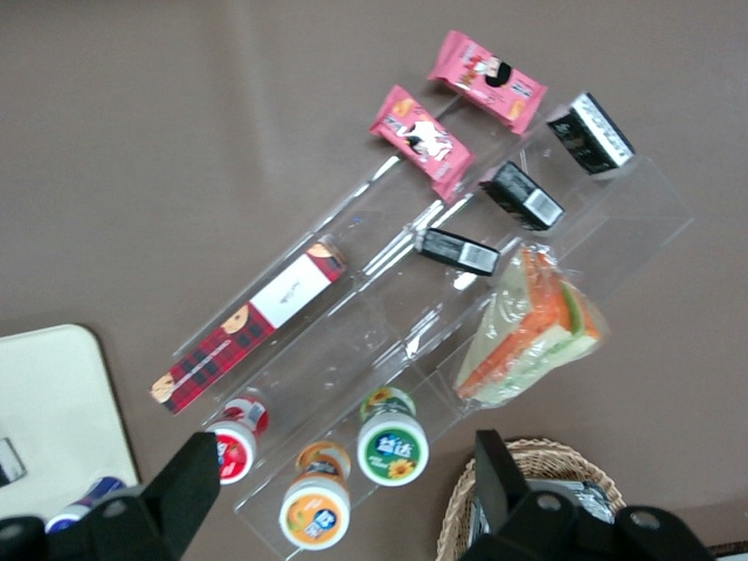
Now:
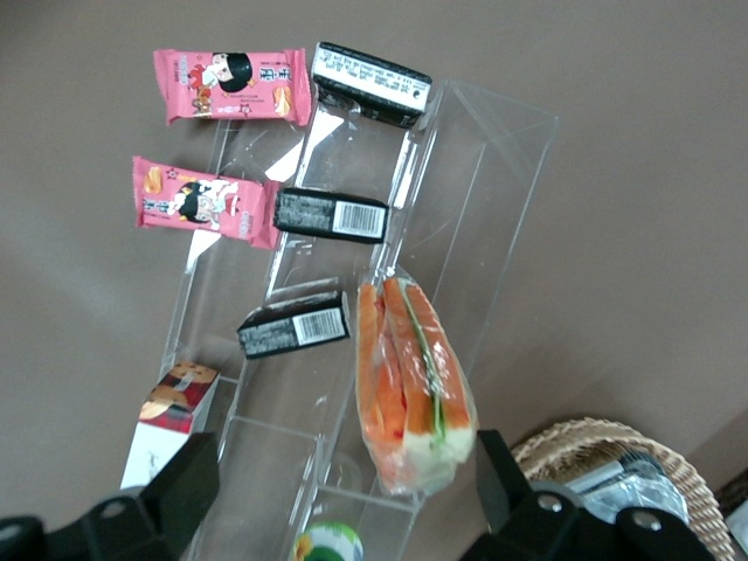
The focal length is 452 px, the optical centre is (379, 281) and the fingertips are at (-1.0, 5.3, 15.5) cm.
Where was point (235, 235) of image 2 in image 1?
[431, 174]
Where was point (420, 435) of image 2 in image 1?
[565, 329]
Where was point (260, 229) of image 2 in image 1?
[448, 180]
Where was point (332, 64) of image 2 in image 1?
[586, 108]
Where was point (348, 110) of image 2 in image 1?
[564, 140]
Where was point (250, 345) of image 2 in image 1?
[430, 243]
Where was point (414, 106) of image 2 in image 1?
[615, 161]
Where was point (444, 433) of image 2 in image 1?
[580, 336]
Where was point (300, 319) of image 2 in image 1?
[470, 246]
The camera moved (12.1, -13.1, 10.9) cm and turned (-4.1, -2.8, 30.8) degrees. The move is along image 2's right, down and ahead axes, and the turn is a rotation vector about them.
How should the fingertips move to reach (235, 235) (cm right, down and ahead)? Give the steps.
Match in image 1: (431, 174)
Lens distortion: small
Corrected for the turn = (431, 174) rotated by (4.1, 2.8, -30.8) degrees = (381, 122)
Shift in x = 381 − 235 = 146 px
Pixels from centre = 381 − 379 = 2 px
Depth = (focal length × move right − pixels from centre × move ahead) / shift = (452 × 12.1 − 2 × 10.9) / 146 = (5469.2 − 21.8) / 146 = 5447.4 / 146 = 37.3 cm
Right of the camera = (x − centre x) × depth / focal length = (235 − 379) × 37.3 / 452 = -11.9 cm
Down from the camera = (y − centre y) × depth / focal length = (235 − 281) × 37.3 / 452 = -3.8 cm
From the fingertips = (right, down, depth) − fingertips = (-11.9, -3.8, 37.3) − (-1.0, 5.3, 15.5) = (-10.9, -9.1, 21.8) cm
Between the fingers? no
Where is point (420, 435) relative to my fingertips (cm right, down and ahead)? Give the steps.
Match in image 1: (565, 329)
Lens distortion: small
Corrected for the turn = (565, 329) rotated by (4.1, 2.8, -30.8) degrees = (581, 188)
Shift in y = 188 − 435 = -247 px
Pixels from centre = 188 − 281 = -93 px
Depth = (focal length × move down − pixels from centre × move ahead) / shift = (452 × (-13.1) − (-93) × 10.9) / (-247) = (-5921.2 − (-1013.7)) / (-247) = -4907.5 / (-247) = 19.9 cm
Right of the camera = (x − centre x) × depth / focal length = (420 − 379) × 19.9 / 452 = 1.8 cm
Down from the camera = (y − centre y) × depth / focal length = (435 − 281) × 19.9 / 452 = 6.8 cm
From the fingertips = (right, down, depth) − fingertips = (1.8, 6.8, 19.9) − (-1.0, 5.3, 15.5) = (2.8, 1.5, 4.4) cm
Between the fingers? no
